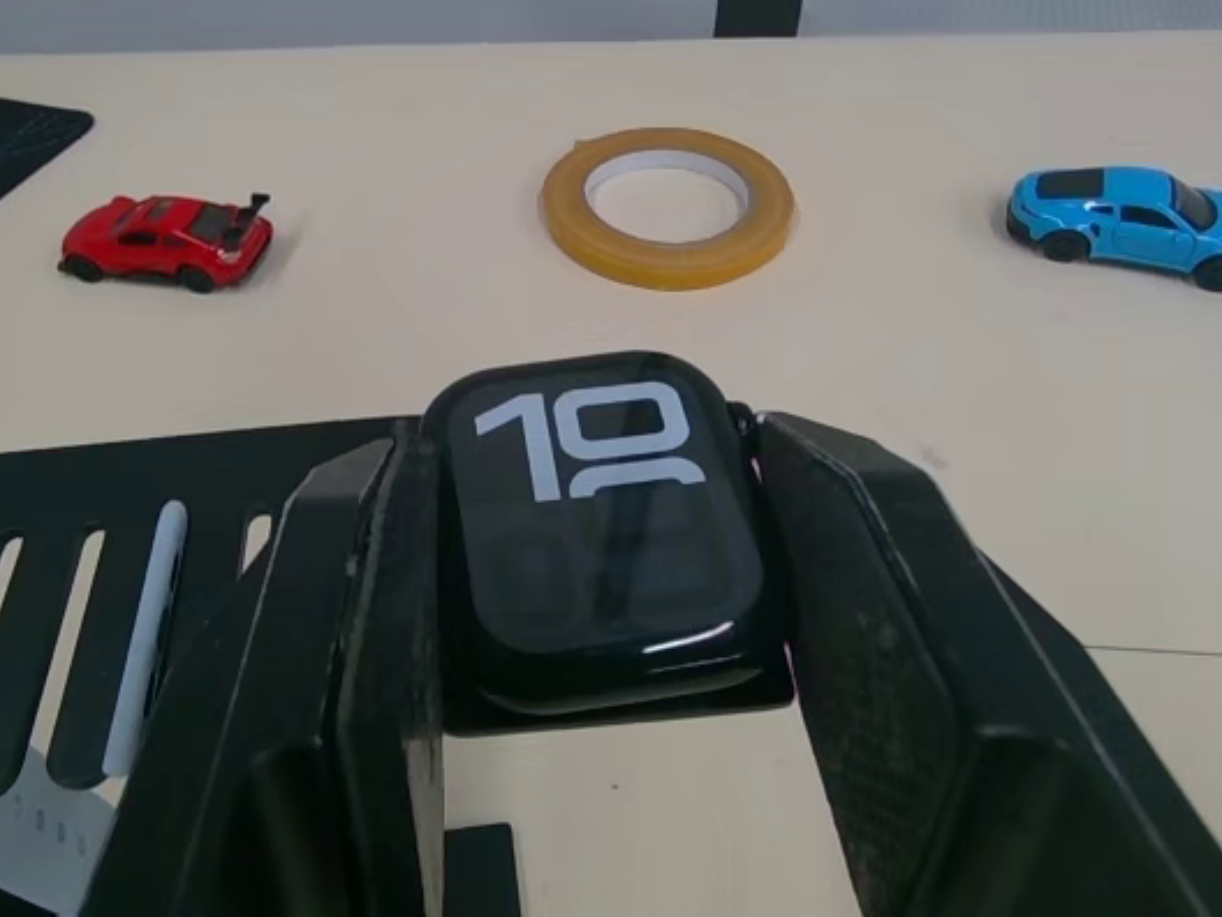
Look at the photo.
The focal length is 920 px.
Pick the item nearer the photo's right edge: the red toy car seen at (165, 239) or the yellow tape roll? The yellow tape roll
If the arm picks up the red toy car seen at (165, 239) and sets it down on the yellow tape roll, is its sideways motion in the image rightward? Yes
If the image were rotated a full 360 degrees, which side would the blue toy car seen at (1114, 223) be on, left or right? Right
